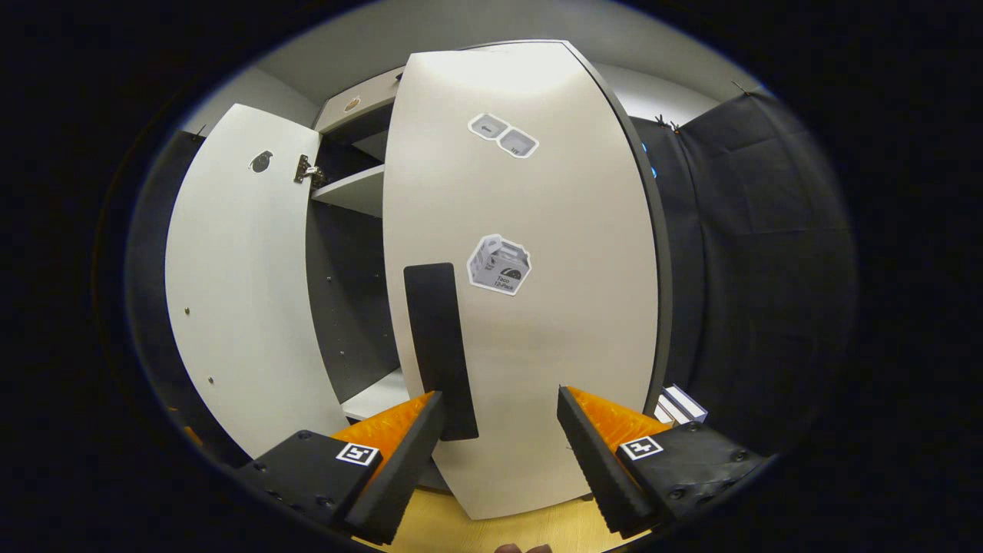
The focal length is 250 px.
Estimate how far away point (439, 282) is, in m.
0.193
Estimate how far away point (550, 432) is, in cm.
22.3
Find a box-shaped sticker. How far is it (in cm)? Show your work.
Location: (500, 265)
Edge pixels: (472, 253), (524, 278)
Size in pixels = √((524 - 472)² + (278 - 253)²) = 58 px
True size ≈ 5.1 cm
Depth = focal length · true size / size in pixels = 250 · 5.1 / 58 = 22.0 cm
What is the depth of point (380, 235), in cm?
58.5
